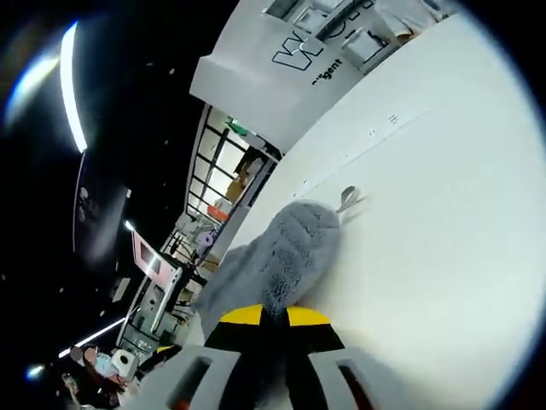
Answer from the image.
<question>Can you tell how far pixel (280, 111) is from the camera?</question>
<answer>From the viewpoint of this photo, pixel (280, 111) is 212.3 cm away.</answer>
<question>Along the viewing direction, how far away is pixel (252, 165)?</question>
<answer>Relative to the camera, pixel (252, 165) sits at a depth of 259.8 cm.</answer>
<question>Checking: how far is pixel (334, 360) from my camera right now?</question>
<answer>Seen from the camera, pixel (334, 360) lies at a depth of 4.9 cm.</answer>
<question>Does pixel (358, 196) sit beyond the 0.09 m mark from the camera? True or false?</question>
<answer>True.</answer>
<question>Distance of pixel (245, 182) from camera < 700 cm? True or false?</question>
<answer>True.</answer>
